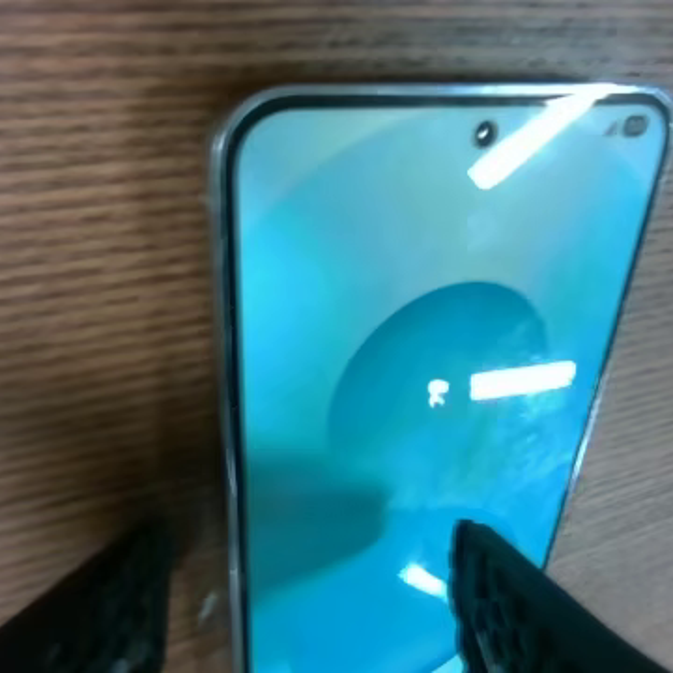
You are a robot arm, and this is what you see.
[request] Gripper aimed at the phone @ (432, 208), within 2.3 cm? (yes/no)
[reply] no
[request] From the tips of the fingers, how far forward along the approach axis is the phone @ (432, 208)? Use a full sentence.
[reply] Only counting the approach direction, the phone @ (432, 208) is forward of the fingertip plane by 9 mm.
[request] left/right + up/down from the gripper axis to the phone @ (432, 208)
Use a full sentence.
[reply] To center the phone @ (432, 208) on the tool axis, the gripper moves 16 mm to the right and 52 mm up.
